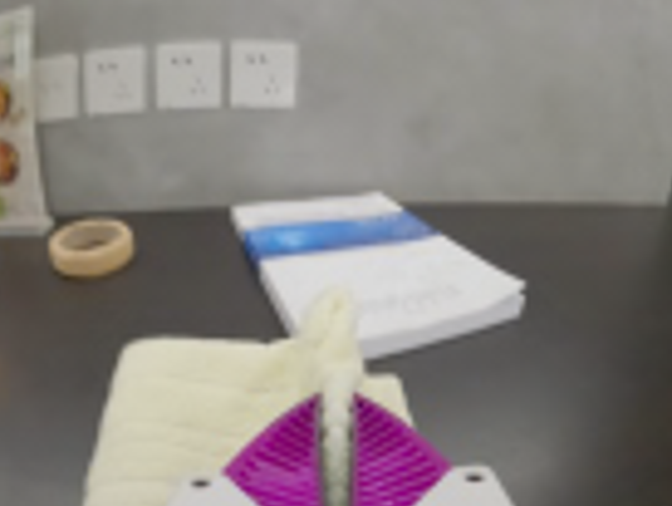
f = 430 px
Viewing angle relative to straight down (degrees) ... 64
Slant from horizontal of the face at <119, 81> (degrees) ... 88
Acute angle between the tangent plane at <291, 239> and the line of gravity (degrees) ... 89
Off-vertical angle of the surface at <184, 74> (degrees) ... 2
